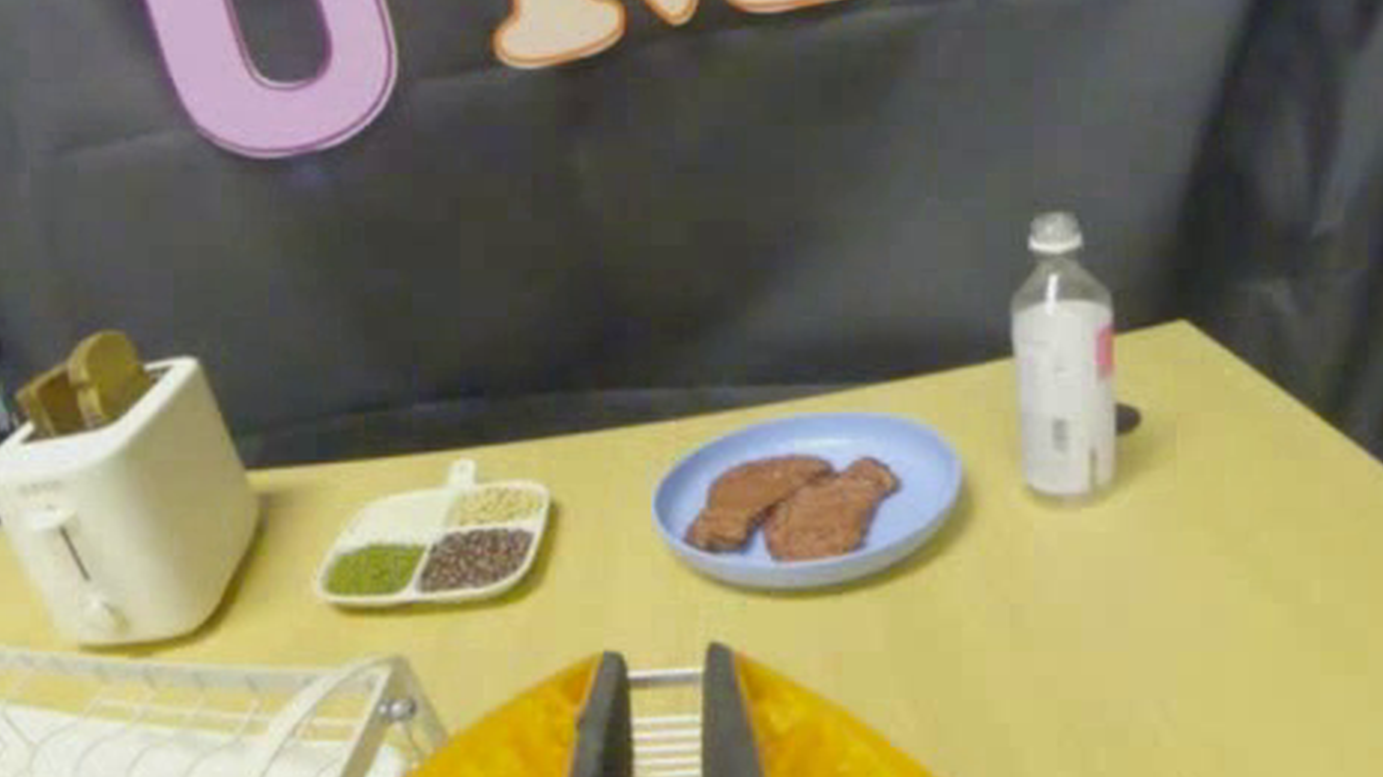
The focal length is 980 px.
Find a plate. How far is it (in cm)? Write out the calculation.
Pixel: (843, 434)
Edge pixels: (656, 519), (959, 485)
Size in the image = sqrt((959 - 656)^2 + (519 - 485)^2) = 305 px
True size ≈ 20.2 cm
Depth = focal length * true size / size in the image = 980 * 20.2 / 305 = 64.9 cm
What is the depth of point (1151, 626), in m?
0.432
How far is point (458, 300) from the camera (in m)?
0.937
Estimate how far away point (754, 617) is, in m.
0.538
